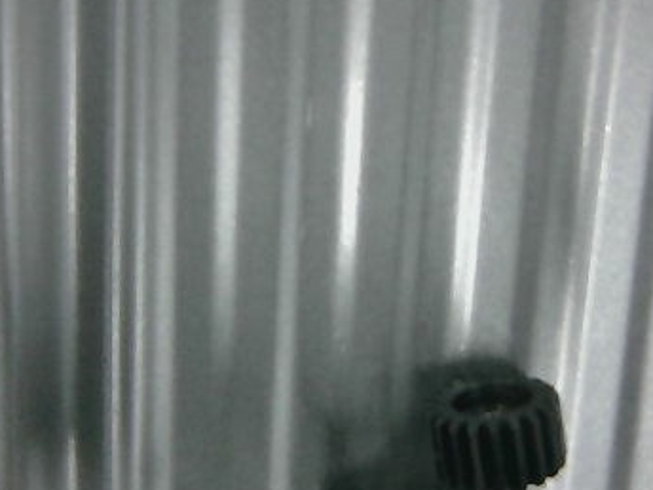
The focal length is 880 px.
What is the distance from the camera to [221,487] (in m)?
0.161

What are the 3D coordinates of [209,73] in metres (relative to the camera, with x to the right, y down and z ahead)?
(-0.019, -0.028, 0.146)

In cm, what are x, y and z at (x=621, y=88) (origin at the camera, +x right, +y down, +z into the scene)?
(5.0, -2.7, 14.7)

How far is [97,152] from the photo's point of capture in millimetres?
148

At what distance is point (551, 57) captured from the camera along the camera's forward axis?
146mm

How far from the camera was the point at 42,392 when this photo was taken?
156 mm

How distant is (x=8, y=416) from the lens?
0.156 metres

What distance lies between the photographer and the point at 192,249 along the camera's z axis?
0.152m

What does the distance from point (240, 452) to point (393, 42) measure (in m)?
0.077

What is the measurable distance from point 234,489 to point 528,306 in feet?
0.204

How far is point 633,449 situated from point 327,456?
2.20 inches

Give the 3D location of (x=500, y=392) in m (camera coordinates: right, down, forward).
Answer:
(0.029, 0.025, 0.149)

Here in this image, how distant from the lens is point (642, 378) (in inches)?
6.22

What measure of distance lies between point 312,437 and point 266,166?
1.95 inches

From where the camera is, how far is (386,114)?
0.148 m

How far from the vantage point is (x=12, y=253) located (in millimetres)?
149

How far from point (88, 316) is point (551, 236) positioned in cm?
8.1

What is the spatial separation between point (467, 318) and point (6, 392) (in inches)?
3.19
